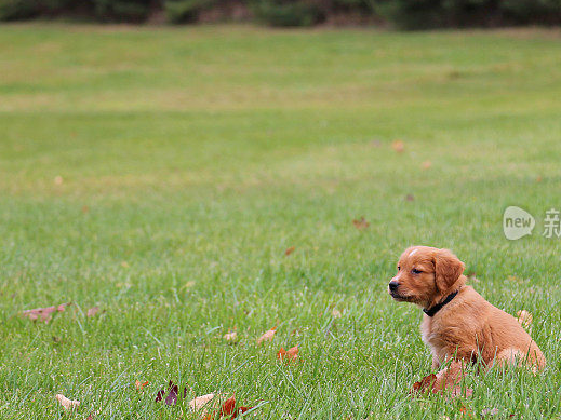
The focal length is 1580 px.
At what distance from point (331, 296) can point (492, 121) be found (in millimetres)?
27103

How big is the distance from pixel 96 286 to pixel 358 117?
1189 inches

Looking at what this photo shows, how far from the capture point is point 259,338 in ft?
27.3

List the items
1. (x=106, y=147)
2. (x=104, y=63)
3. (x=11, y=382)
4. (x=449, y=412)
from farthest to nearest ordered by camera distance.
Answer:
(x=104, y=63), (x=106, y=147), (x=11, y=382), (x=449, y=412)

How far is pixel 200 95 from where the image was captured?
173 ft

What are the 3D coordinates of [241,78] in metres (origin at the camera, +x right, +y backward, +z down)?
(-1.46, -59.52, -4.95)

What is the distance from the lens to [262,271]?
438 inches

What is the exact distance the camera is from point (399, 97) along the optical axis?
50687mm

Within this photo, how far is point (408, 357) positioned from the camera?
24.6 ft

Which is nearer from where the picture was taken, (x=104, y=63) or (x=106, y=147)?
(x=106, y=147)

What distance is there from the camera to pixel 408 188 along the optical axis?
65.8 feet

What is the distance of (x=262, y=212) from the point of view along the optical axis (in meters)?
17.4

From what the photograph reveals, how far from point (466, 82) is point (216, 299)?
44.9 m

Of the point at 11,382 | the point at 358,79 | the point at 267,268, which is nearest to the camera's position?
the point at 11,382

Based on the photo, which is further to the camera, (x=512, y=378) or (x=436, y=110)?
(x=436, y=110)

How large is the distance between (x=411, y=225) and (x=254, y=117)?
2873 centimetres

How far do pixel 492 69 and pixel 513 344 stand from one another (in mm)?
51355

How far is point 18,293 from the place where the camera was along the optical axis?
10961 mm

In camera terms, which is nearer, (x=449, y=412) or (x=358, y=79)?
(x=449, y=412)

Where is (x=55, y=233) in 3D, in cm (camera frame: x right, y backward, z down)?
(-227, -1600, 24)

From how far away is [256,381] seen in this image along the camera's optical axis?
6.91 meters

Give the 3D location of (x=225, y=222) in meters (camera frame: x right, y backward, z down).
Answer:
(-0.56, -16.11, 0.13)

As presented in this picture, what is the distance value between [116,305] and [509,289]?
2.48m
